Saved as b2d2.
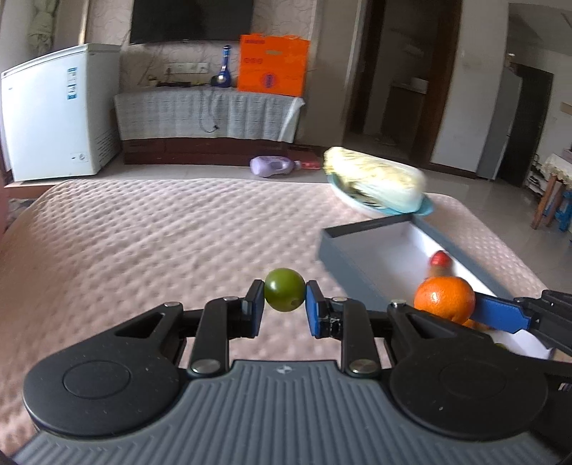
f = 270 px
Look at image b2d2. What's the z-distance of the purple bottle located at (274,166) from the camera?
About 165 cm.
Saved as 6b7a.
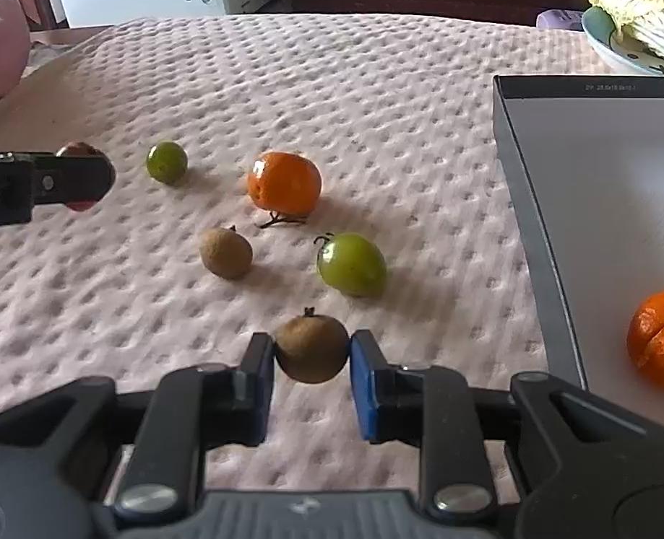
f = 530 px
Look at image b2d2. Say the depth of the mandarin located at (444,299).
About 13 cm.
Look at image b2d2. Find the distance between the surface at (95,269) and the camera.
About 25 cm.
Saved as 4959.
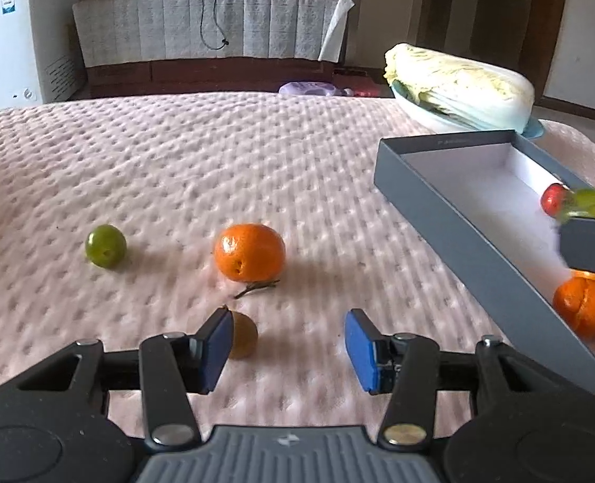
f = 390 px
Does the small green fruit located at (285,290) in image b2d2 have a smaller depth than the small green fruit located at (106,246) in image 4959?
Yes.
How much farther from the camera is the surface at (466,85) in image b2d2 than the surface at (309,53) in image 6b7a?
151 cm.
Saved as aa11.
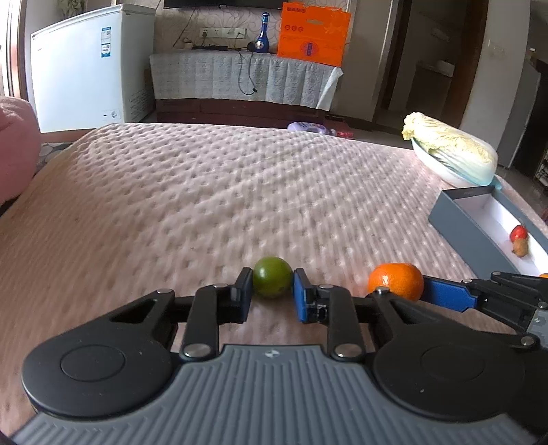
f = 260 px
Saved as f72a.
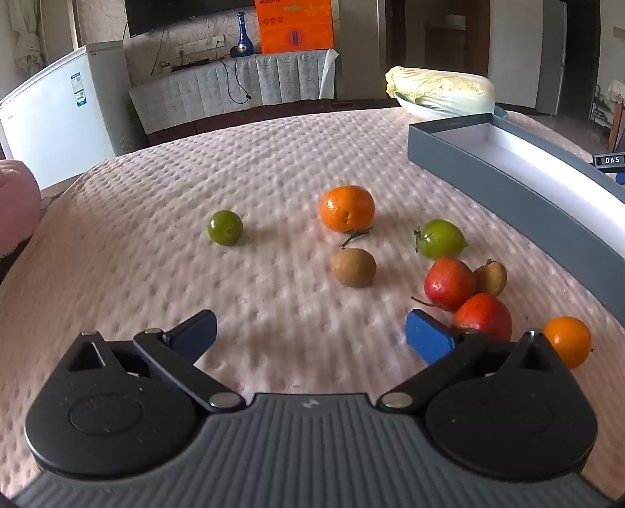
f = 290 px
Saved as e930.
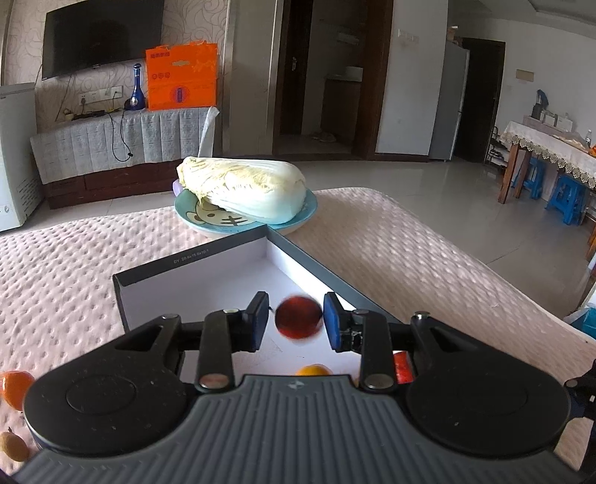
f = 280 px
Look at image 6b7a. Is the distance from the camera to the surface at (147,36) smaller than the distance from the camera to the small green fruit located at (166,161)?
No.
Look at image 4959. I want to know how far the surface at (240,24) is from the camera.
About 148 cm.
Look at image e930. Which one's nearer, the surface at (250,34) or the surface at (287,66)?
The surface at (250,34).
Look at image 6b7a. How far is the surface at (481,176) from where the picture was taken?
About 31 cm.
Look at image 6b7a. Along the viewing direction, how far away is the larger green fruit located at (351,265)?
About 24 cm.
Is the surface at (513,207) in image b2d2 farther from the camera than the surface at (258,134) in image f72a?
Yes.
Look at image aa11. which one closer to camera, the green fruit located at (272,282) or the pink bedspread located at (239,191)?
The green fruit.
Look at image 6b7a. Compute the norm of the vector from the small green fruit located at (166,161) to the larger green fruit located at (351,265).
About 16 cm.
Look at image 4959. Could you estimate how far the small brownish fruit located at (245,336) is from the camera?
About 19 cm.
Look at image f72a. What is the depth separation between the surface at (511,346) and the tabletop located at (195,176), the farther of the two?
About 24 cm.
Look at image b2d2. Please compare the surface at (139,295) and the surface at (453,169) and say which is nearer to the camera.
The surface at (139,295).
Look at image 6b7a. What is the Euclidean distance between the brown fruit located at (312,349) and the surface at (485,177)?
About 20 cm.
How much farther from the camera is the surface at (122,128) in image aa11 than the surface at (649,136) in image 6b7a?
5 cm.
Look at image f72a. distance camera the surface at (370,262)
About 18 cm.
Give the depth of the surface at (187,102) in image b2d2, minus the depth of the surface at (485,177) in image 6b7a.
116 cm.
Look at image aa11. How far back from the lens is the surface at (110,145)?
About 31 cm.
